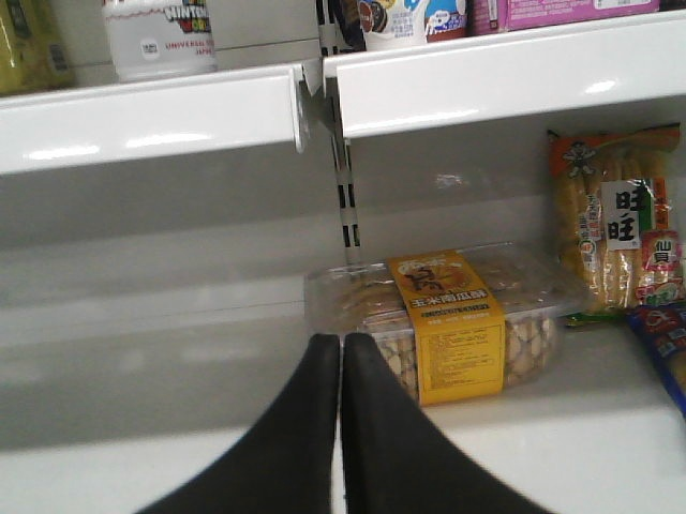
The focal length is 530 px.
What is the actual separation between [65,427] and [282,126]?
0.426 metres

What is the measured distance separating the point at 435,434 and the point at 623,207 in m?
0.543

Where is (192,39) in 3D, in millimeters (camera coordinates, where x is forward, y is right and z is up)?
(264, -75, 101)

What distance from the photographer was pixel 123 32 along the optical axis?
255mm

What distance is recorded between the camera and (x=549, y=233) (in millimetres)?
615

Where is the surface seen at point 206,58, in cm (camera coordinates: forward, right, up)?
(27.3, -7.0, 9.5)

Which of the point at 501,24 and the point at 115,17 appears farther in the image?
the point at 501,24

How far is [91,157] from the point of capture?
235 mm

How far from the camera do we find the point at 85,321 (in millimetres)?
665

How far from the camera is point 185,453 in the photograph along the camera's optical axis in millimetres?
447

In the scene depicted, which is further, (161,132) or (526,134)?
(526,134)

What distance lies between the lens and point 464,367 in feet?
1.438

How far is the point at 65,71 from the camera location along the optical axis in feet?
1.778

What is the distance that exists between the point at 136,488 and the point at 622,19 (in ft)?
1.452

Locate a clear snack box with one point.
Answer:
(450, 322)

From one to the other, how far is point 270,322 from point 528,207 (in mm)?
335

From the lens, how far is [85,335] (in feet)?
2.195

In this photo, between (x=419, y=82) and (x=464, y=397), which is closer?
(x=419, y=82)
